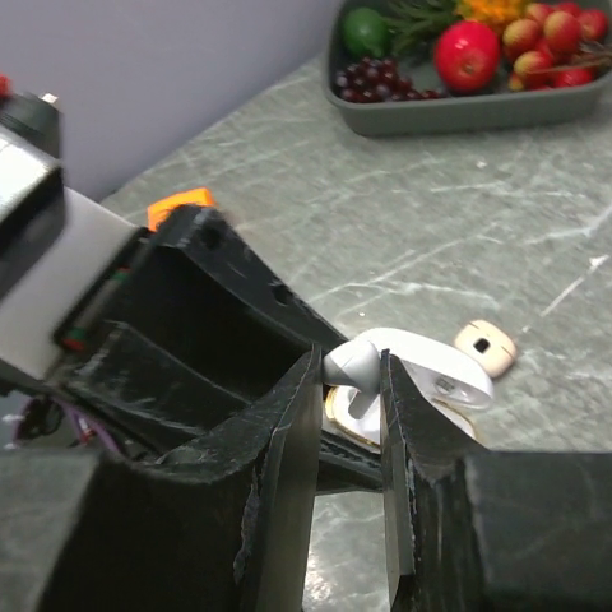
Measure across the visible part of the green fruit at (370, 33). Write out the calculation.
Physical size ~ 6.4 cm
Edge pixels: (342, 33), (389, 33)
Size in pixels = 389 - 342 = 47 px
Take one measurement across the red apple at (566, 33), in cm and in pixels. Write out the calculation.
Physical size ~ 4.1 cm
Edge pixels: (543, 33), (580, 33)
Size in pixels = 580 - 543 = 37 px
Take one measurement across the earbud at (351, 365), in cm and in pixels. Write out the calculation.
Physical size ~ 1.3 cm
Edge pixels: (351, 341), (351, 386)
Size in pixels = 386 - 341 = 45 px
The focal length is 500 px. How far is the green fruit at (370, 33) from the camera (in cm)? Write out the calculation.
Depth = focal length * physical size / size in pixels = 500 * 6.4 / 47 = 68.1 cm
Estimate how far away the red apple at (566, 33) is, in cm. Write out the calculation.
Depth = focal length * physical size / size in pixels = 500 * 4.1 / 37 = 55.4 cm
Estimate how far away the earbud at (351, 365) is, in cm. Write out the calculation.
Depth = focal length * physical size / size in pixels = 500 * 1.3 / 45 = 14.4 cm
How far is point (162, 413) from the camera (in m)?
0.150
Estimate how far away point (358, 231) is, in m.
0.573
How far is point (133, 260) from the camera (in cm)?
16.5
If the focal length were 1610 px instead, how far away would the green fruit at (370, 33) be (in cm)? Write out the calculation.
Depth = focal length * physical size / size in pixels = 1610 * 6.4 / 47 = 219.2 cm
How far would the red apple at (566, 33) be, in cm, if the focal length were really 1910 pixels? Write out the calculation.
Depth = focal length * physical size / size in pixels = 1910 * 4.1 / 37 = 211.6 cm
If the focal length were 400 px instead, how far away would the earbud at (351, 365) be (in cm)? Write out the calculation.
Depth = focal length * physical size / size in pixels = 400 * 1.3 / 45 = 11.6 cm
